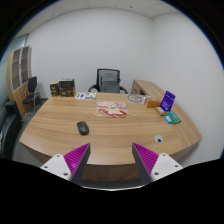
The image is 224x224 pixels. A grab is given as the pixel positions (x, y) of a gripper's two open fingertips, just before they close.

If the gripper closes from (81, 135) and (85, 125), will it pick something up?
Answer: No

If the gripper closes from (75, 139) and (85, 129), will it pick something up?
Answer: No

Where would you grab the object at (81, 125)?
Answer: [[76, 130], [89, 126]]

